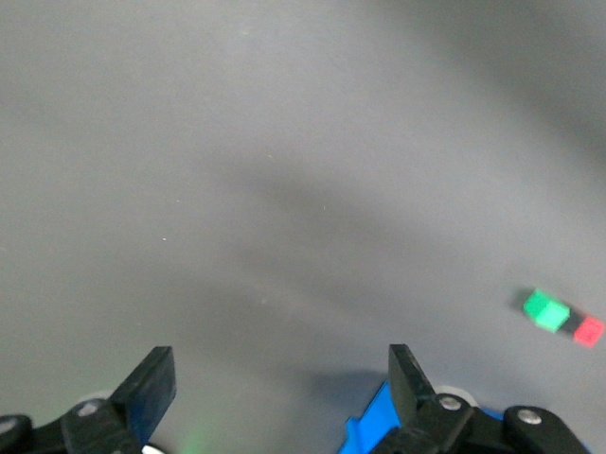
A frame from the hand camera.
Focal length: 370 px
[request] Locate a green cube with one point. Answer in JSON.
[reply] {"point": [546, 309]}
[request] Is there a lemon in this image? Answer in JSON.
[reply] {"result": false}
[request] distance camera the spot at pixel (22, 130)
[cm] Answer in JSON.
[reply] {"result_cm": 41.7}
